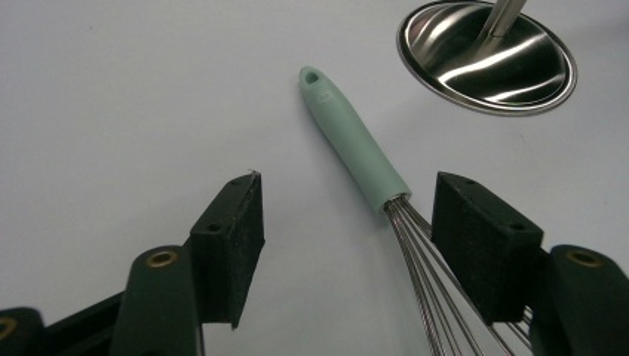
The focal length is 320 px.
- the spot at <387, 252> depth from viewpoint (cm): 18
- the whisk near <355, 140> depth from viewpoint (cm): 19
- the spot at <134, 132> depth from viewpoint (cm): 22
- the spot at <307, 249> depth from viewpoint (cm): 18
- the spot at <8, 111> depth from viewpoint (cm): 22
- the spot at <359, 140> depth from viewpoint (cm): 19
